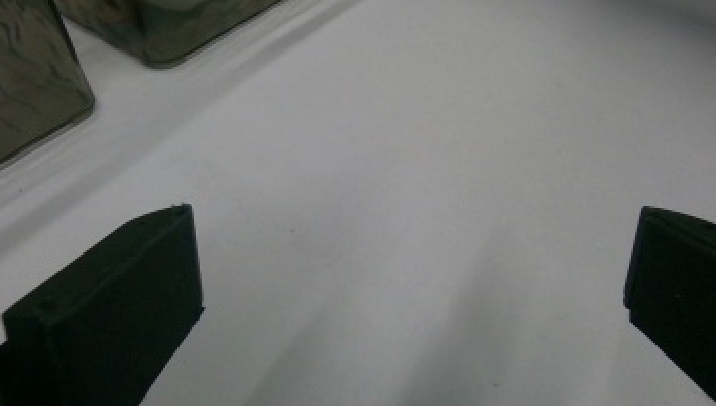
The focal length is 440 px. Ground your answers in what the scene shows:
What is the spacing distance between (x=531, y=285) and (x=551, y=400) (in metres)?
0.038

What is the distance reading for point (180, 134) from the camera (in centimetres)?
17.5

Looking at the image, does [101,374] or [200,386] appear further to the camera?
[200,386]

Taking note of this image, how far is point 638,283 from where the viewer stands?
8.1 cm

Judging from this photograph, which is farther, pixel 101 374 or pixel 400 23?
pixel 400 23

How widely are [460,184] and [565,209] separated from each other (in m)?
0.044

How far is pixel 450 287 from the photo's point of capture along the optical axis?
0.481 feet

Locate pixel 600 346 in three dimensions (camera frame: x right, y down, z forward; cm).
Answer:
(7.8, 4.6, 13.9)

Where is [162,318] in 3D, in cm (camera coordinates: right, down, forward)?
(-3.3, 1.9, 7.5)

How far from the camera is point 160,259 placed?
0.244ft

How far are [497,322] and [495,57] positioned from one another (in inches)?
6.10

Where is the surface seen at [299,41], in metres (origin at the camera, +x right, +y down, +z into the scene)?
(-0.030, -0.083, 0.223)

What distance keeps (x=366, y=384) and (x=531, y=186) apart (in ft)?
0.348

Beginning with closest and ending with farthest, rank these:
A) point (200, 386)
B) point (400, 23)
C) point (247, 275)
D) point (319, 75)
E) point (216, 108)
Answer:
point (200, 386)
point (247, 275)
point (216, 108)
point (319, 75)
point (400, 23)

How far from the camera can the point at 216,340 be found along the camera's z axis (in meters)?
0.128

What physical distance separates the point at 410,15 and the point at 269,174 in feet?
0.478

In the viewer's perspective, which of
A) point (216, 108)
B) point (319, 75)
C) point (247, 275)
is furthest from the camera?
point (319, 75)

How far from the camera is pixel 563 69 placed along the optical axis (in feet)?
0.779

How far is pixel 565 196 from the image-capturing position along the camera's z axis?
178 mm

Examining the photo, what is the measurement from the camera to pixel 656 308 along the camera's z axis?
0.077 m

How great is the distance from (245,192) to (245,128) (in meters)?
0.034

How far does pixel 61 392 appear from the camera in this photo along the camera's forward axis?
56 mm

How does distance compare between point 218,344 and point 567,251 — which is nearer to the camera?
point 218,344
